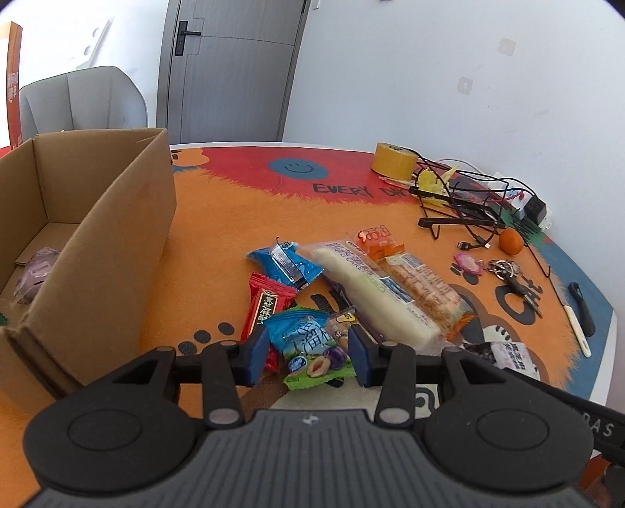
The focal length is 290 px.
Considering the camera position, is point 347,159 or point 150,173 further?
point 347,159

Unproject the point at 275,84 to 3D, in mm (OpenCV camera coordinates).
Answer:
(-223, -1167, 1654)

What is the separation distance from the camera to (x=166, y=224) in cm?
20.3

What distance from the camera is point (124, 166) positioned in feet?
0.66

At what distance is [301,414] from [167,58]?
188.9 centimetres

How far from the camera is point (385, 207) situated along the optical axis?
1.265ft

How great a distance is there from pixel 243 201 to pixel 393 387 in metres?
0.29

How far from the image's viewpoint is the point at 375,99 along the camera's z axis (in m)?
1.03

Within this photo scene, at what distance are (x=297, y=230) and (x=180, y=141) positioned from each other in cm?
173.1

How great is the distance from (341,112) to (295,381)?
4.478ft

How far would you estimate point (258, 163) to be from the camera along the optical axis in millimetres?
422

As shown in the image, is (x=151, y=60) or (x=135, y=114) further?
(x=151, y=60)

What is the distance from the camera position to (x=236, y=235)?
27.1 centimetres

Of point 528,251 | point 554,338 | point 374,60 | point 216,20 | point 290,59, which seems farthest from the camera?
point 290,59

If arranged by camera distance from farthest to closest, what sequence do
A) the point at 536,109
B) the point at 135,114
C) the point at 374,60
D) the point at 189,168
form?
the point at 374,60 → the point at 135,114 → the point at 536,109 → the point at 189,168

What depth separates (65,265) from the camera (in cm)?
7.6

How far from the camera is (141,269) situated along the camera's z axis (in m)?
0.15

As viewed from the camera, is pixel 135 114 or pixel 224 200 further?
pixel 135 114

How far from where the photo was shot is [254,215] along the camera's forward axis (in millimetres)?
304

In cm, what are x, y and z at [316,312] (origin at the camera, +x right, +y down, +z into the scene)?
(0.4, 3.1, 18.1)

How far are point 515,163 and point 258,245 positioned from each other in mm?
707

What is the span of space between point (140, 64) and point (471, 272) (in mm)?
1872

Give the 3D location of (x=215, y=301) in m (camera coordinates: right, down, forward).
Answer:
(-0.068, 0.029, 0.203)
